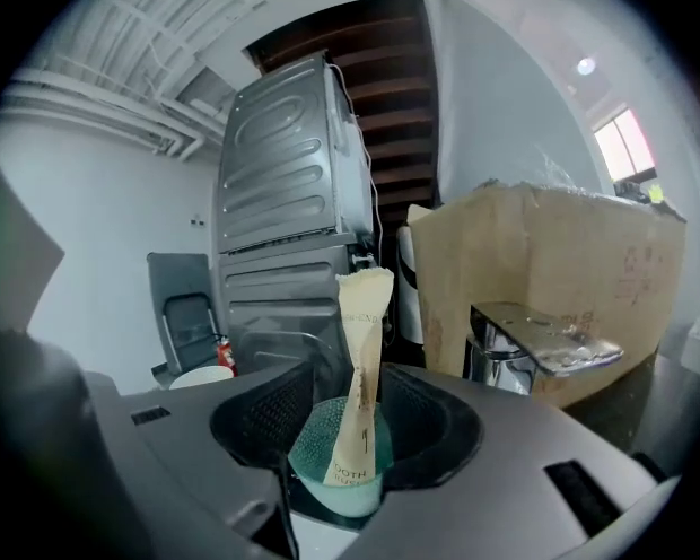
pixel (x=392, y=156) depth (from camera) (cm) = 134.4
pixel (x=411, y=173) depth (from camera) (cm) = 148.4
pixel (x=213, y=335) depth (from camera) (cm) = 147.6
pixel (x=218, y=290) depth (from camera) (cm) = 174.8
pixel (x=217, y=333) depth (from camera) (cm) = 150.9
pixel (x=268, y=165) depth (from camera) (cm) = 44.0
